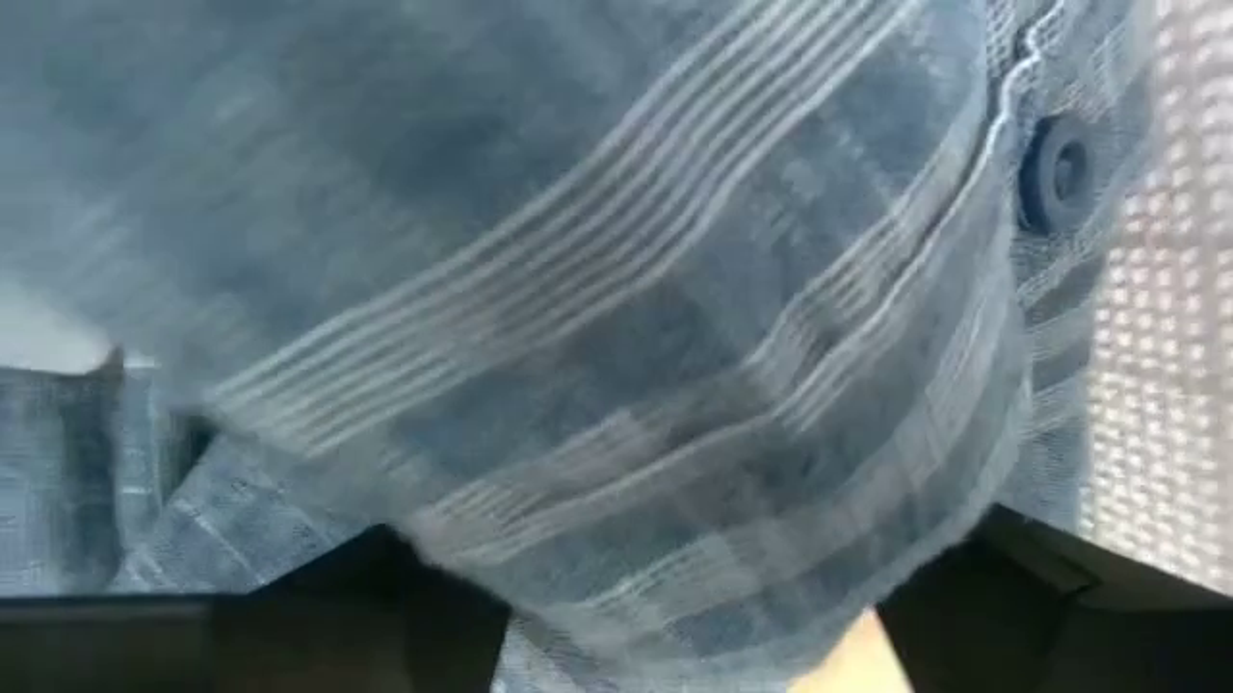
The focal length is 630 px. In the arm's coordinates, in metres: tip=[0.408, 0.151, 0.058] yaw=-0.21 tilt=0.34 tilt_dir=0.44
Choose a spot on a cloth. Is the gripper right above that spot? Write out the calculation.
Cloth: pixel (655, 484)
Going straight down, the gripper lands at: (679, 461)
Error right in the image ≈ -0.021 m
Error up in the image ≈ 0.015 m (as if seen from straight overhead; perspective puts the point's pixel below the landing spot)
Image right, in the arm's axes = (cos(yaw), sin(yaw)) = (cos(-0.21), sin(-0.21)) = (0.978, -0.208)
Image up, in the arm's axes = (-sin(yaw), cos(yaw)) = (0.208, 0.978)
Move = error right × image right + error up × image up = -0.021 × (0.978, -0.208) + 0.015 × (0.208, 0.978) = (-0.017, 0.019) m
Target = tip + move = (0.408, 0.151) + (-0.017, 0.019) = (0.391, 0.170) m
Distance to move = √((-0.017)² + 0.019²) = 0.025 m
Lined up (within 0.02 m)? 0.025 ≥ 0.02, so no
